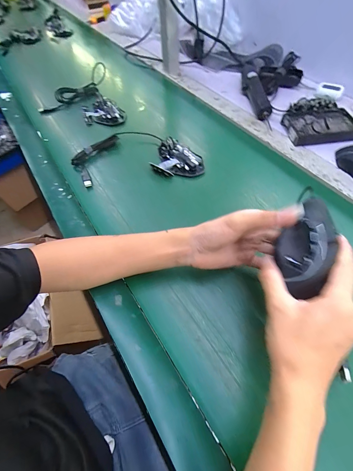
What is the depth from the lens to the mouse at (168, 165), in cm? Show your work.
Edges: (72, 166), (196, 153)
Physical size across the view ≈ 26.4 cm
Size in the image = √((196 - 72)² + (166 - 153)²) = 125 px
Focal length ≈ 220 px
Distance = focal length × physical size / size in the image = 220 × 26.4 / 125 = 46.5 cm
